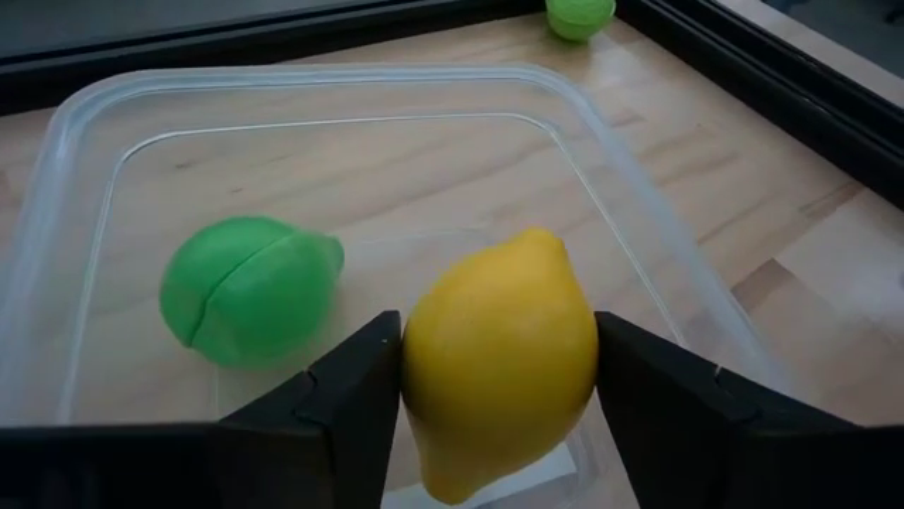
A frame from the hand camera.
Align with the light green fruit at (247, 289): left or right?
Left.
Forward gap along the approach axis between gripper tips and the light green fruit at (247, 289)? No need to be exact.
About 2 cm, forward only.
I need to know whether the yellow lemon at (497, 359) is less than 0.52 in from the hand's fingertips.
No.
